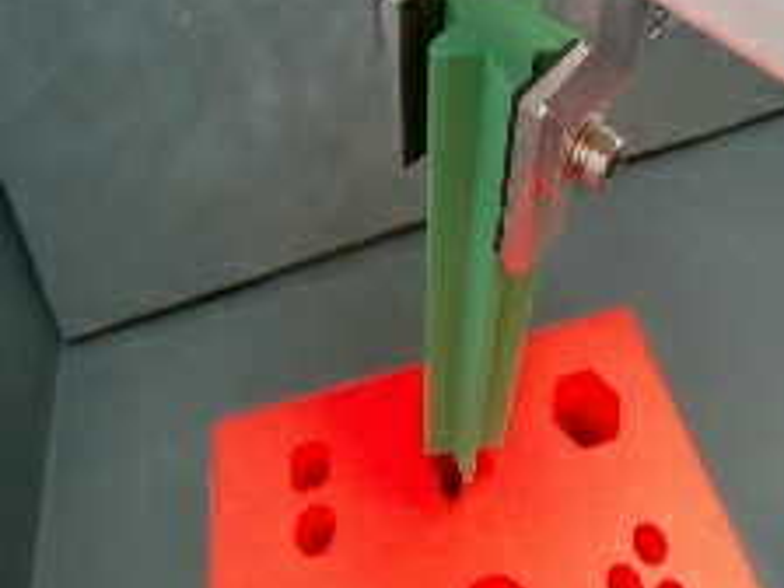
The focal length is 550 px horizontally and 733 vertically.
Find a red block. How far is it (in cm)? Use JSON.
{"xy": [607, 551], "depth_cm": 24.3}
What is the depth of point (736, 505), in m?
0.304
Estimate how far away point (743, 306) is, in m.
0.377
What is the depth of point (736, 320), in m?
0.371
